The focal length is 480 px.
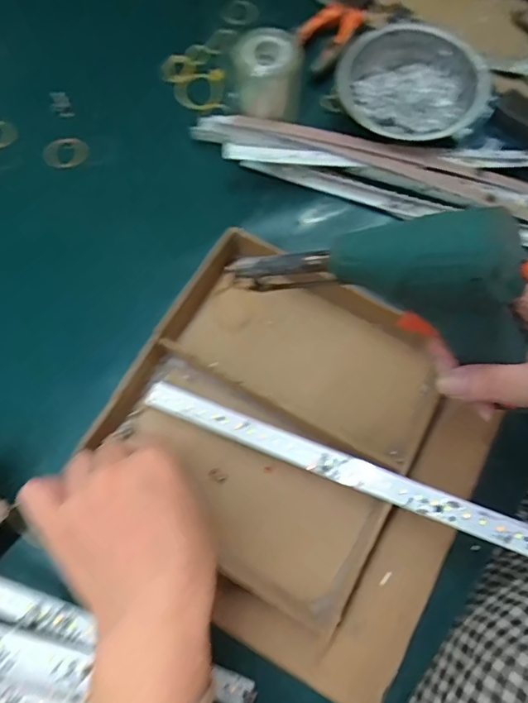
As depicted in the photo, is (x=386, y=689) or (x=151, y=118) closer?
(x=386, y=689)

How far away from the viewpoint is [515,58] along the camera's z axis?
1.451ft

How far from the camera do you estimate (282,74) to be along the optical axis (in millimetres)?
392

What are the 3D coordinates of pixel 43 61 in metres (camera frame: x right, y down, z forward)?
(-0.216, -0.284, 0.465)

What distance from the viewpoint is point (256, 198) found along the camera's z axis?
427 mm

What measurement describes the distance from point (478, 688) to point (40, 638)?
25.7 centimetres

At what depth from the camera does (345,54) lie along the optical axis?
0.421 m

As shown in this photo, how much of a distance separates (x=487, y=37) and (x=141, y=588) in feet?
1.877

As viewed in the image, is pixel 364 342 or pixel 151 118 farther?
pixel 151 118

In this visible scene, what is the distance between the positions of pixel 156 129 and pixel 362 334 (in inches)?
10.81

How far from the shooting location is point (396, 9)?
470 millimetres

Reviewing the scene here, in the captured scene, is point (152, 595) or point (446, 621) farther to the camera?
point (446, 621)

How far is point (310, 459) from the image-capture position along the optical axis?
1.083ft

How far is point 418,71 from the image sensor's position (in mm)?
436

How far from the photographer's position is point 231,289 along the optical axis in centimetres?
38.1

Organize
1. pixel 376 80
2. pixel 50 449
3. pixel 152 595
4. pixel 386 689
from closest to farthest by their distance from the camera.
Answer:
pixel 152 595 → pixel 386 689 → pixel 50 449 → pixel 376 80

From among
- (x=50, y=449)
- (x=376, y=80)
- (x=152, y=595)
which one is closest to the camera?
(x=152, y=595)

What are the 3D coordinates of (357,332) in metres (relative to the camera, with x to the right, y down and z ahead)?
(0.072, -0.015, 0.368)

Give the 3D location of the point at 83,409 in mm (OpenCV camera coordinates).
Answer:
(-144, 46, 378)

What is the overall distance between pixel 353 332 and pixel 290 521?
148mm

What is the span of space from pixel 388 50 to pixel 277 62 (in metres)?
0.113

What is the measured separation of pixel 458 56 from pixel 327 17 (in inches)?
5.29

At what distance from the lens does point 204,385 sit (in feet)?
1.211
